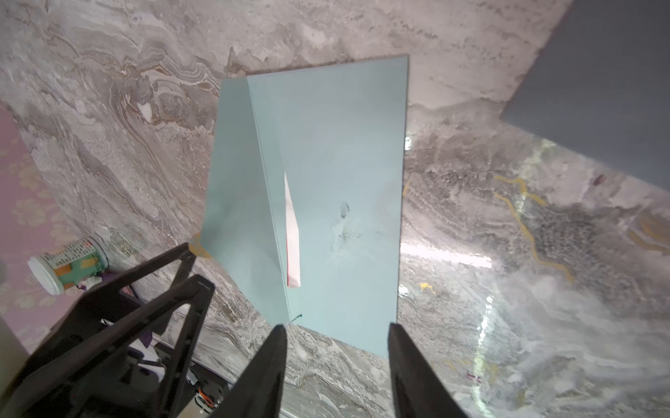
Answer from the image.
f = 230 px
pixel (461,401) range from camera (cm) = 19.5
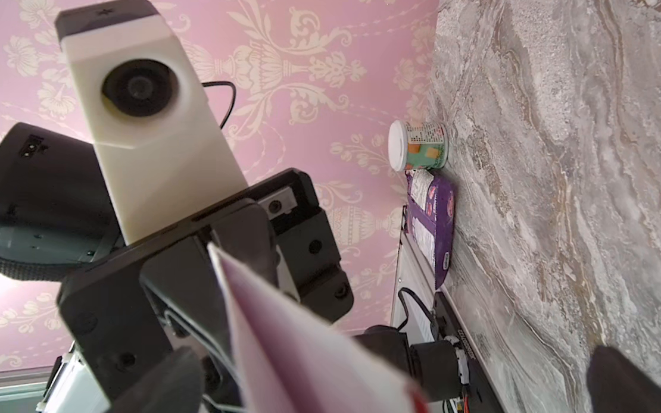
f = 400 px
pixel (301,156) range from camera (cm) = 71.9
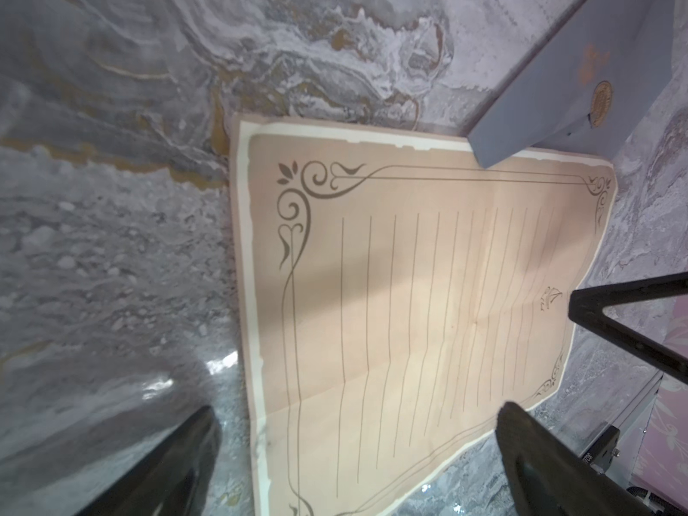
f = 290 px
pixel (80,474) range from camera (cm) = 9.2
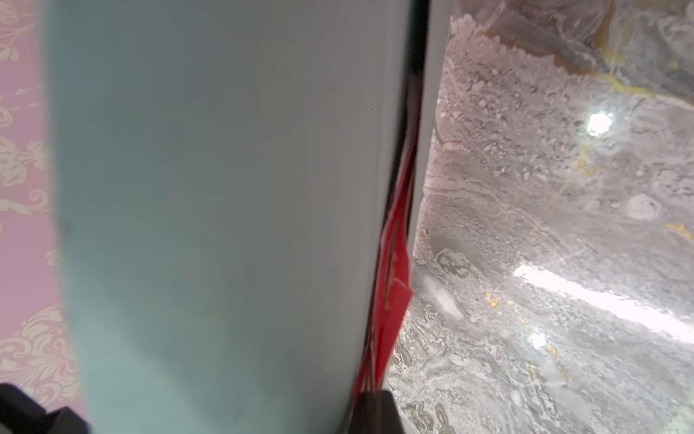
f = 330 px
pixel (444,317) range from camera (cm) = 21.1
